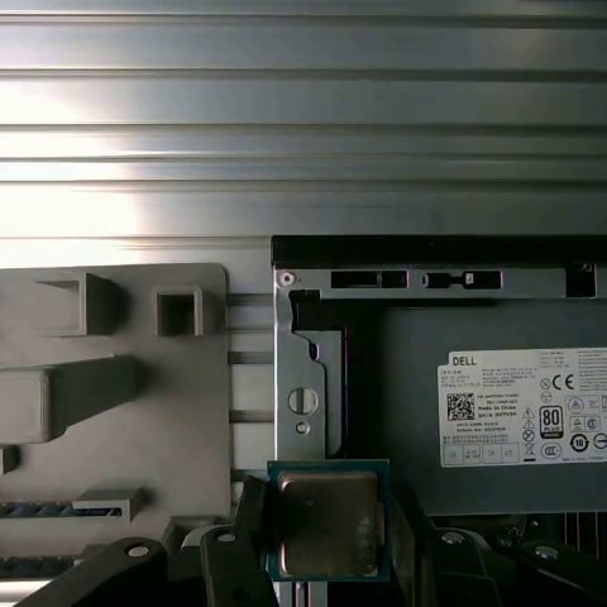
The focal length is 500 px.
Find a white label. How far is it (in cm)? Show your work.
Pixel: (516, 407)
Edge pixels: (540, 350), (543, 463)
Apparent size = √((543 − 540)² + (463 − 350)²) = 113 px
True size ≈ 4.2 cm
Distance = focal length × true size / apparent size = 500 × 4.2 / 113 = 18.6 cm
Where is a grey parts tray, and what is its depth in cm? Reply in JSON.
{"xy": [38, 424], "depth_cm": 19.6}
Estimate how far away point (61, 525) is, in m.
0.327
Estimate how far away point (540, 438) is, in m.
0.185
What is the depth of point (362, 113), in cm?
34.8
